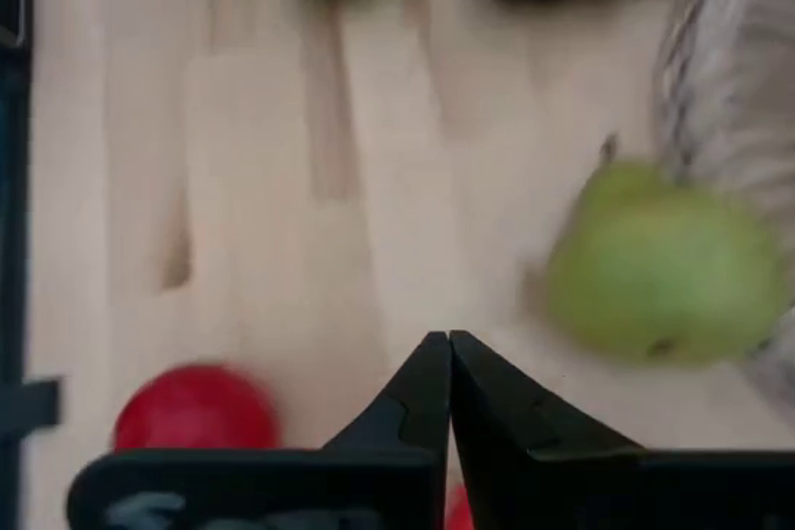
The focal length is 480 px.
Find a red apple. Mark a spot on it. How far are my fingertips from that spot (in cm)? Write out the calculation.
Where the fingertips would meet: pixel (445, 348), depth ~ 10.9 cm
Red apple: pixel (199, 410), depth ~ 18.3 cm
Ahead = object depth - fingertip depth = 18.3 - 10.9 = 7.4 cm
Right of the fingertips ~ -8.8 cm
Down from the fingertips ~ 3.6 cm
Straight-line distance = sqrt(ahead**2 + right**2 + down**2) = sqrt(7.4**2 + (-8.8)**2 + 3.6**2) = 12.0 cm
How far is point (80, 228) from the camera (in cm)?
25.3
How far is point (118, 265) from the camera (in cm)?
24.7
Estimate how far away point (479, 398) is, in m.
0.075
